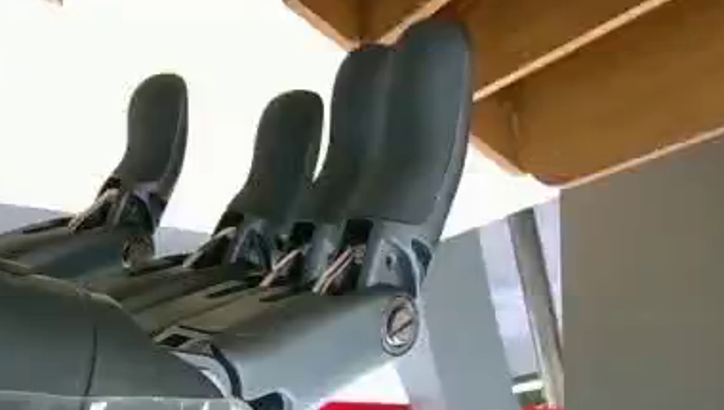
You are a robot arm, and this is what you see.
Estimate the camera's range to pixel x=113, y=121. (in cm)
I'd say 45.8 centimetres.
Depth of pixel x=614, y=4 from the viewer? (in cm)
Roughly 16.9 centimetres from the viewpoint.
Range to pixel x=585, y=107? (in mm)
I'd estimate 202 millimetres.
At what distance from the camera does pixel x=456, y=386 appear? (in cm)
About 147.0 centimetres from the camera.
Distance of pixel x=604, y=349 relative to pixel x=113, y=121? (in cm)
The distance is about 29.6 centimetres.
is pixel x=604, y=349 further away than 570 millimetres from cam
Nope.
